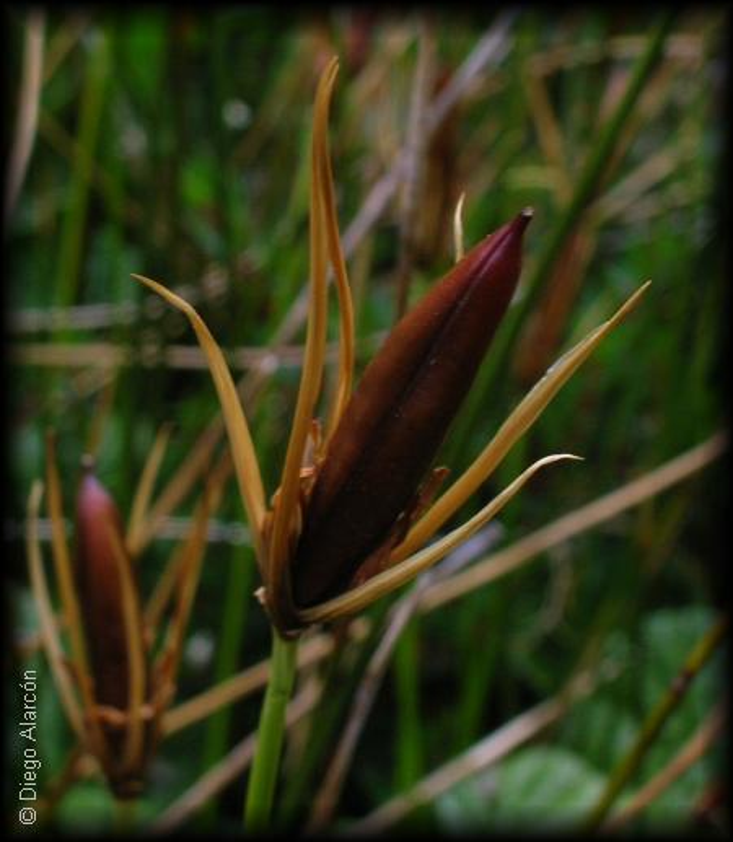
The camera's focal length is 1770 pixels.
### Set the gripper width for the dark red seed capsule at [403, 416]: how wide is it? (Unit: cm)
~0.4 centimetres

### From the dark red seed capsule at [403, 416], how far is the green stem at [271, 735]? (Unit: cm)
~1.6 centimetres

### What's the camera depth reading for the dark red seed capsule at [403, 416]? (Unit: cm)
~7.7 centimetres

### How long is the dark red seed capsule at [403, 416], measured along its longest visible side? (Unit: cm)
~2.0 centimetres

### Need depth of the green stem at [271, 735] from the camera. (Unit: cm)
~8.0 centimetres

